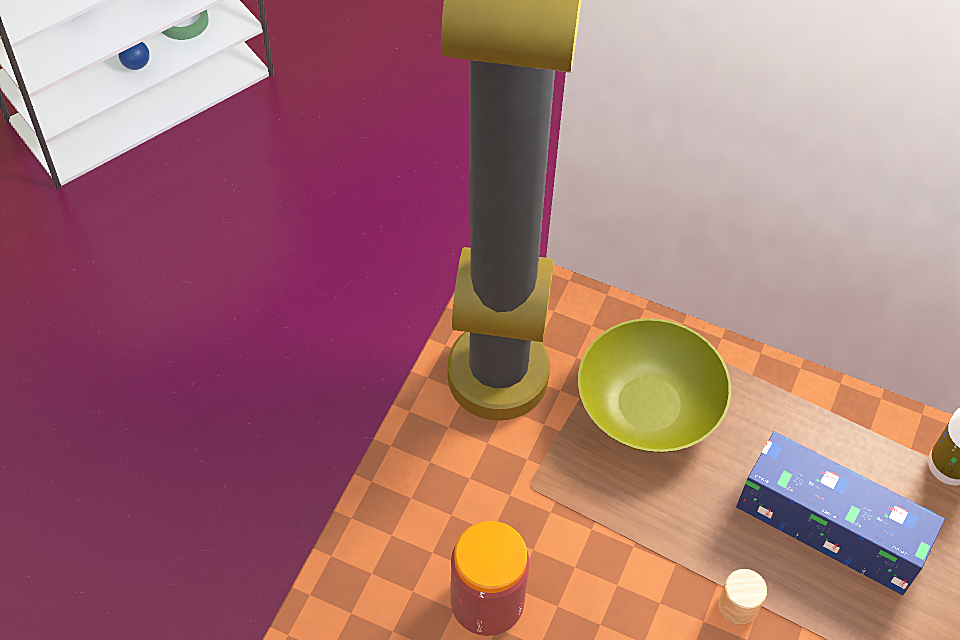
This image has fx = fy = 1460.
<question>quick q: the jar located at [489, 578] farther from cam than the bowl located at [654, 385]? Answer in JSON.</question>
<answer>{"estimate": false}</answer>
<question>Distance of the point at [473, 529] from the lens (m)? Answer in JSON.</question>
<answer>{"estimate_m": 1.48}</answer>
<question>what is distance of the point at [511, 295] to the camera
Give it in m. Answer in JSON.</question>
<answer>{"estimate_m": 1.50}</answer>
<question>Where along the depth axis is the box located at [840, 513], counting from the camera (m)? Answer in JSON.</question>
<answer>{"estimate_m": 1.55}</answer>
